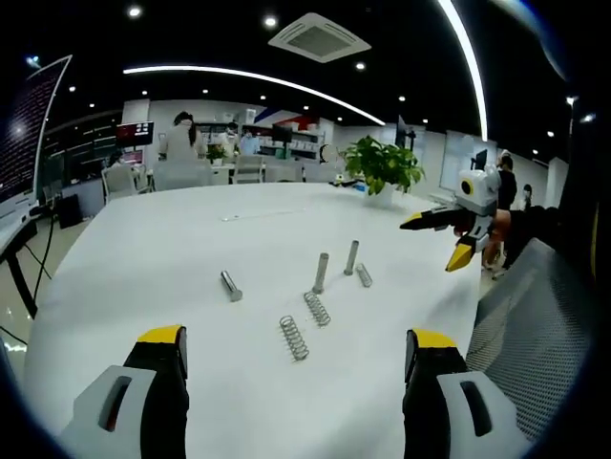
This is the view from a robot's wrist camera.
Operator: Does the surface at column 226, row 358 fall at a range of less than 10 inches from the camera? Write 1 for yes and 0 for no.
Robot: 1
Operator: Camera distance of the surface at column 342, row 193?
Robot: The depth is 45.1 inches.
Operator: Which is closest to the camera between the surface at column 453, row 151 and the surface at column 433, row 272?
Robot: The surface at column 433, row 272 is the nearer one.
